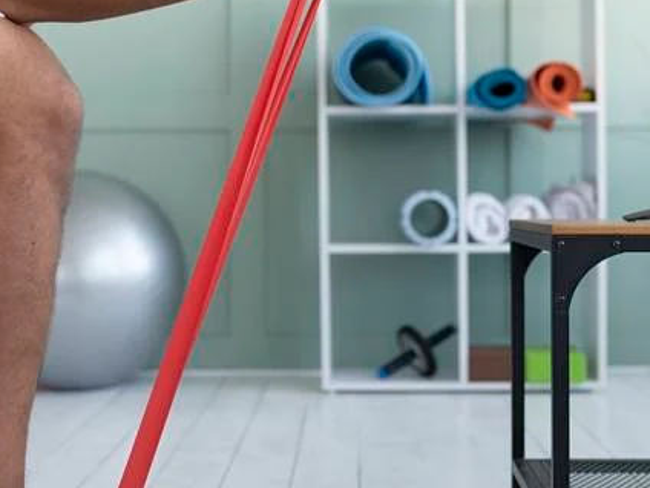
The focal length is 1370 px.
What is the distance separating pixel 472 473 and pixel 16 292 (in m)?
1.26

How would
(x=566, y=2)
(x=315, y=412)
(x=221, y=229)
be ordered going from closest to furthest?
(x=221, y=229) → (x=315, y=412) → (x=566, y=2)

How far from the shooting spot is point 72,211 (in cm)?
353

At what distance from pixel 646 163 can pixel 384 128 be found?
0.78 meters

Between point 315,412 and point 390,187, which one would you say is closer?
point 315,412

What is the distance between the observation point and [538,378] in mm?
3631

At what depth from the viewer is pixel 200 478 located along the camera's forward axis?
2.42 m

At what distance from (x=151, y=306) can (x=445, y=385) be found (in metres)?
0.80

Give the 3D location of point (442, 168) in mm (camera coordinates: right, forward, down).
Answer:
(346, 4048, -224)

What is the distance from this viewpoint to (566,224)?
58.6 inches

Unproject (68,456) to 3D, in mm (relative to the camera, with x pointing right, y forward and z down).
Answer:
(-499, 2654, 413)

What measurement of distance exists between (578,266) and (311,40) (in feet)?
8.31

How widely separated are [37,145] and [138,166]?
268 cm

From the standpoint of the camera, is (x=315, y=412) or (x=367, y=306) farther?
(x=367, y=306)

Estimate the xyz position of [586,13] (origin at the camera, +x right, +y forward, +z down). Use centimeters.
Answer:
(74, 386, -65)

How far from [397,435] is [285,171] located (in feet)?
4.41

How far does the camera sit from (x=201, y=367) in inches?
160

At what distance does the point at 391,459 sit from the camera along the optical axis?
2.61m

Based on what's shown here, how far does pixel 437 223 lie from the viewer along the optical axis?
13.3 ft

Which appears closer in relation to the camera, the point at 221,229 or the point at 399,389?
the point at 221,229

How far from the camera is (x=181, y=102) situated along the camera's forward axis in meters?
4.05

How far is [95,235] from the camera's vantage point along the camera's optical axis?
11.4ft

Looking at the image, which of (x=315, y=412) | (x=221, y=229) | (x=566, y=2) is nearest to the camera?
(x=221, y=229)
